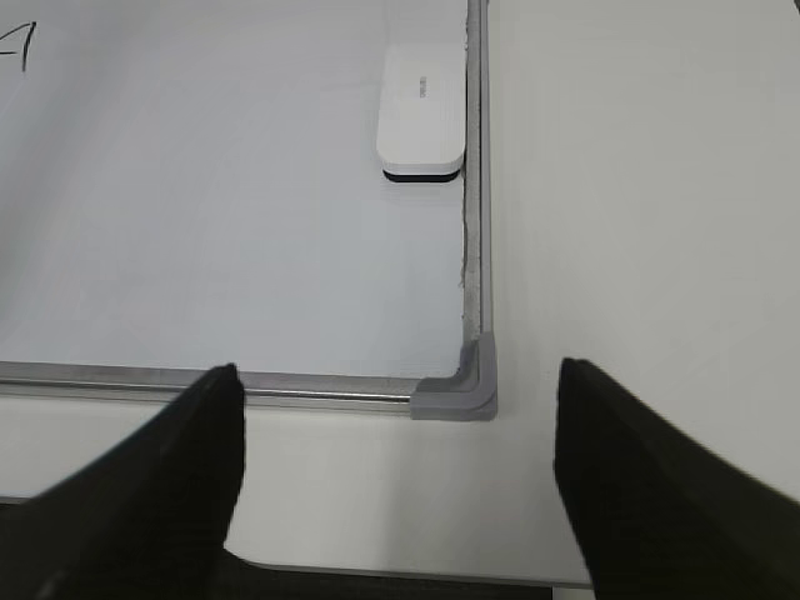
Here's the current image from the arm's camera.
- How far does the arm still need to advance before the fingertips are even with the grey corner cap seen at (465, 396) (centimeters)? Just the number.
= 15.7
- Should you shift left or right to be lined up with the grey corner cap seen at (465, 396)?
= right
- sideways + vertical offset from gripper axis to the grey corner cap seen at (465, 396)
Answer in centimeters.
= 3.7 to the right / 11.1 down
